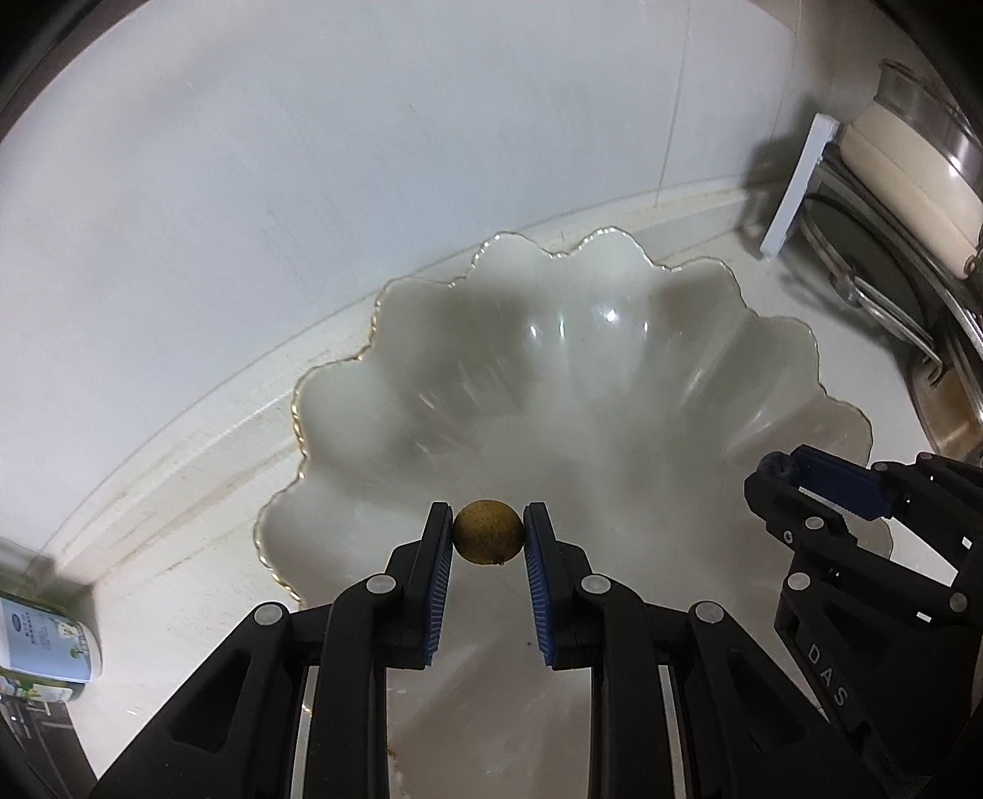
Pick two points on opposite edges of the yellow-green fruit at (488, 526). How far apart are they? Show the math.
True size ≈ 2.0 cm
Opposite edges: (488, 499), (488, 564)
Size in the image = 564 − 499 = 65 px
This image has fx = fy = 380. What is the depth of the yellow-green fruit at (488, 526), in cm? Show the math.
Distance = focal length × true size ÷ size in the image = 380 × 2.0 ÷ 65 = 11.7 cm
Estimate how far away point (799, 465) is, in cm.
11.9
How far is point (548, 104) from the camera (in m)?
0.14
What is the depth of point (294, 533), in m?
0.13
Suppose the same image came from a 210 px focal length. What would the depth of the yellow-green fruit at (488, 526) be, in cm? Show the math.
Distance = focal length × true size ÷ size in the image = 210 × 2.0 ÷ 65 = 6.5 cm
